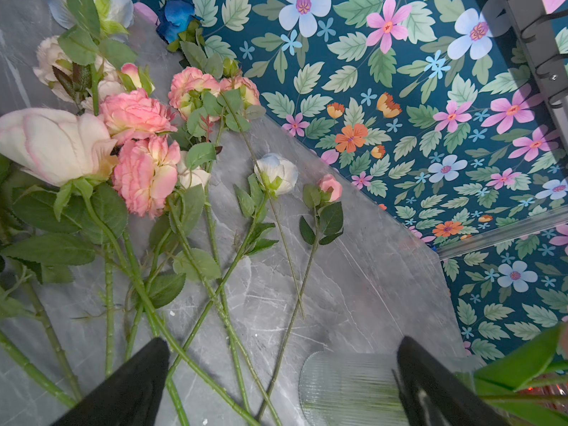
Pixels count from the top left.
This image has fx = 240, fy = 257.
Operator: Which direction and how far sideways to align the fingertips with the close pink rosebud at (330, 186)? (in cm)
Robot: 8.9 centimetres right.
Operator: Which direction and how far sideways to align the fingertips with the hot pink rose at (192, 82)? (in cm)
Robot: 13.3 centimetres left.
Operator: how far ahead of the gripper tips is the hot pink rose at (192, 82) along its axis
(in cm)
Robot: 31.6 centimetres.
